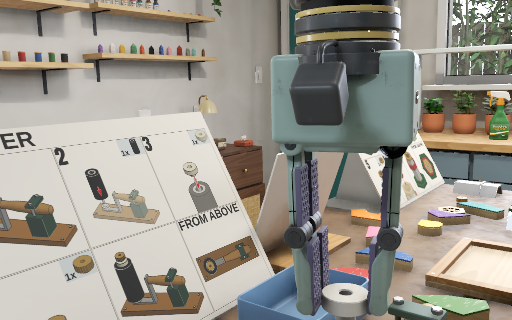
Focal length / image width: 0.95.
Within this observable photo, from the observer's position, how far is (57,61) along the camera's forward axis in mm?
2195

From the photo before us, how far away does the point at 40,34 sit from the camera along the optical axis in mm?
2117

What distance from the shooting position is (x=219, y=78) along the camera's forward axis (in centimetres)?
306.9

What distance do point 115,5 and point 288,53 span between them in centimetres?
147.0

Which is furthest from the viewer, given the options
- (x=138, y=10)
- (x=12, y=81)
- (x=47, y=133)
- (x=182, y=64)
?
(x=182, y=64)

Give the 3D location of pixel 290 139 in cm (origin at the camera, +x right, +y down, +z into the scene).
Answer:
(2.1, -1.2, 29.7)

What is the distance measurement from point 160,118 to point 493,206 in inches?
34.06

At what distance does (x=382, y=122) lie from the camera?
0.275 m

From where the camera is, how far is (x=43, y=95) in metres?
2.154

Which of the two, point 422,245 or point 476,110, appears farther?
point 476,110

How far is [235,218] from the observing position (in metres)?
0.754

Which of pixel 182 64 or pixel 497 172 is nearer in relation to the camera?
pixel 497 172

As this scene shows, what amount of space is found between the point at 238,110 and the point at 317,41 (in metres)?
2.979

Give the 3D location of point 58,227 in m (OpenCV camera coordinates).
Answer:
(-0.222, 0.076, 0.548)

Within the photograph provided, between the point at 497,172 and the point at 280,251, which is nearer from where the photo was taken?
the point at 280,251

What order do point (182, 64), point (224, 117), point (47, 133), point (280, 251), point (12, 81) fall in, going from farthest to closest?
point (224, 117)
point (182, 64)
point (12, 81)
point (280, 251)
point (47, 133)

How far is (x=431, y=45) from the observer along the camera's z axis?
2.932 metres

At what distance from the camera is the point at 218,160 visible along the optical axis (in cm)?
78.5

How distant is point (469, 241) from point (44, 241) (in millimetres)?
708

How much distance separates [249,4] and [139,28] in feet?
3.184

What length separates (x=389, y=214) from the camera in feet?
0.981

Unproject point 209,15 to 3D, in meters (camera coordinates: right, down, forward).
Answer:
(-0.282, -0.876, 2.954)

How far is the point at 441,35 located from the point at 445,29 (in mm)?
38
